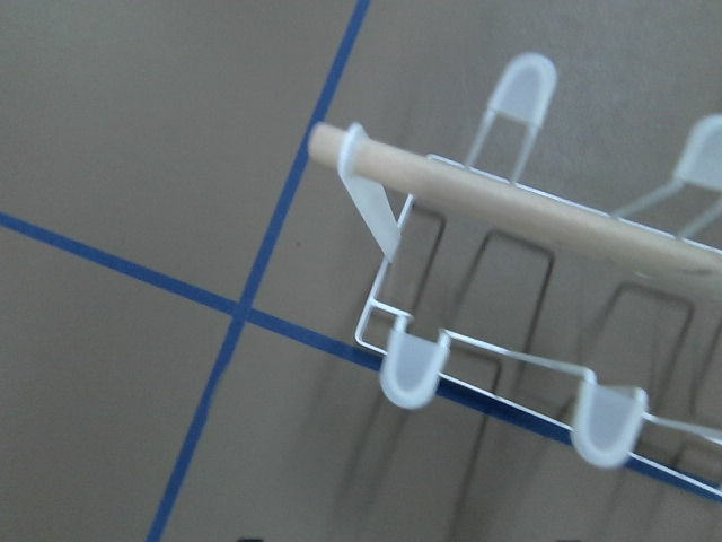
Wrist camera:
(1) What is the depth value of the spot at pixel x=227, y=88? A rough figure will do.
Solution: About 40 centimeters.
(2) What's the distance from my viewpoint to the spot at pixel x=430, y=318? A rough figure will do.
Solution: About 34 centimeters.
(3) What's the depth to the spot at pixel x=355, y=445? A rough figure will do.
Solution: About 33 centimeters.
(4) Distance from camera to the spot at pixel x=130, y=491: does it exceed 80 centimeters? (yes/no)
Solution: No.
